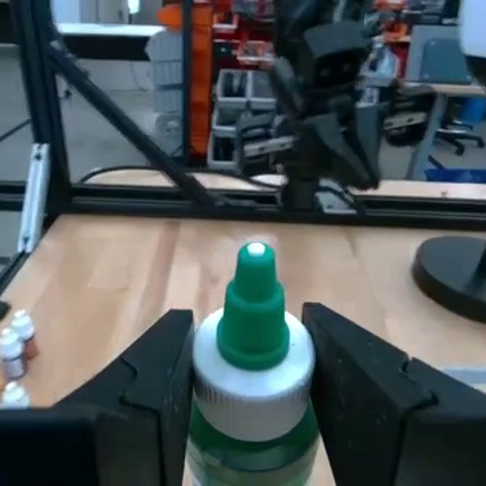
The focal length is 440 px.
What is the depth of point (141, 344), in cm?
8.1
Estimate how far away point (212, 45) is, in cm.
218.2
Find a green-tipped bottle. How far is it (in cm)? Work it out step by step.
Pixel: (253, 429)
Endpoints: (193, 363), (313, 363)
Span in pixels = 313 - 193 = 120 px
Actual span ≈ 2.4 cm
Depth = focal length * actual span / span in pixels = 440 * 2.4 / 120 = 8.8 cm
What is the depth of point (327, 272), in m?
0.540
